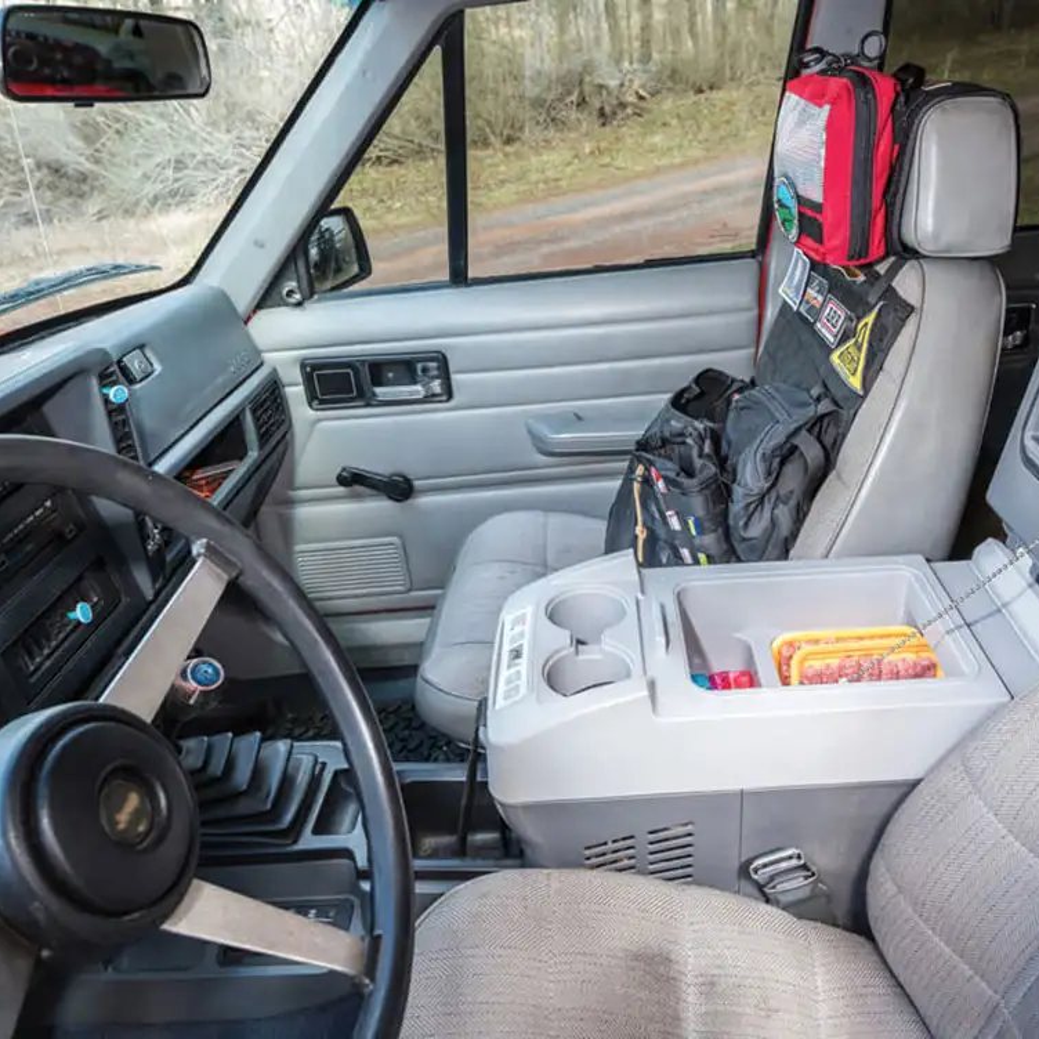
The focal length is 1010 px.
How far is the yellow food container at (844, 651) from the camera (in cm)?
142.3
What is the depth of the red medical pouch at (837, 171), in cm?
146.4
